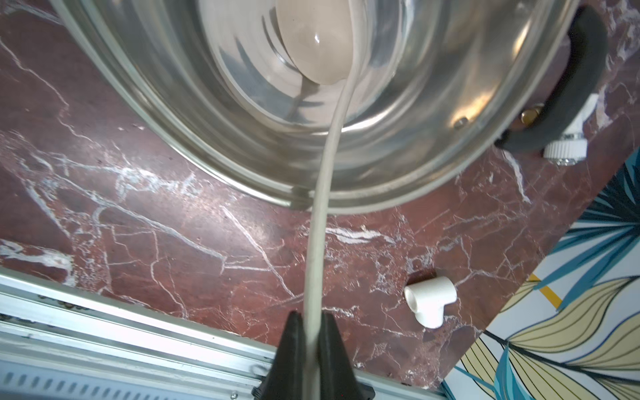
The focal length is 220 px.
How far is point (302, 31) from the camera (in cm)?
18.5
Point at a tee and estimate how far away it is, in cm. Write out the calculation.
Location: (431, 303)
Edges: (411, 310), (457, 297)
Size in the image = sqrt((457 - 411)**2 + (310 - 297)**2) = 48 px
Actual size ~ 6.7 cm
Distance = focal length * actual size / size in the image = 220 * 6.7 / 48 = 30.7 cm
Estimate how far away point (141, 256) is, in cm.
23.1
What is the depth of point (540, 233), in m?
0.38
